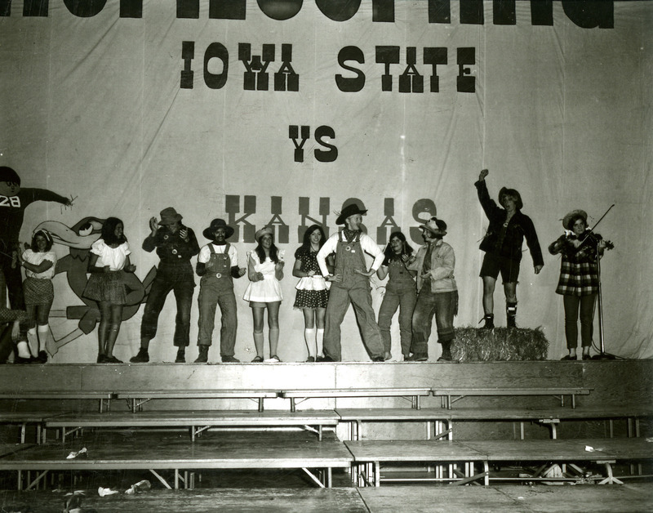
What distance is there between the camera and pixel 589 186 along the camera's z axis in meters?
8.93

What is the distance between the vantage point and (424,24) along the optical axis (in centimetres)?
895

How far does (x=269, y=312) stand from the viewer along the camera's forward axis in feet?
26.8

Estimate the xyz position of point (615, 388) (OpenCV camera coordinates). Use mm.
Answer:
(3344, 1523, 7570)

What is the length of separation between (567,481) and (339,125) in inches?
205

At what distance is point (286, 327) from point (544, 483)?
151 inches

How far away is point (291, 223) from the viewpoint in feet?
28.8

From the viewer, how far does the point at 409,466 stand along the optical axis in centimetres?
729

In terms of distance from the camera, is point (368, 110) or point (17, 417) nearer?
point (17, 417)

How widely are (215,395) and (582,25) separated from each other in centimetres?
695

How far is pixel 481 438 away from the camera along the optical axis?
7391 mm

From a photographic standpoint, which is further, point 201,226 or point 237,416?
point 201,226

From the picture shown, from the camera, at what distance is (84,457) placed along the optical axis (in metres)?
4.79

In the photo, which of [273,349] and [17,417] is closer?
[17,417]

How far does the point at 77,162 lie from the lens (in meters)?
8.64

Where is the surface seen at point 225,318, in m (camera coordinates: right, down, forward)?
(-1.25, 0.78, 8.13)

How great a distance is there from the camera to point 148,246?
8586 mm

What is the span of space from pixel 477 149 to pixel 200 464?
235 inches

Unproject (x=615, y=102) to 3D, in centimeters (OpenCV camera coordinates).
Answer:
(395, -210, 896)

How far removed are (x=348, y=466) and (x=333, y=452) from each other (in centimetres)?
25

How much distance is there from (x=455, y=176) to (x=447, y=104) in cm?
99
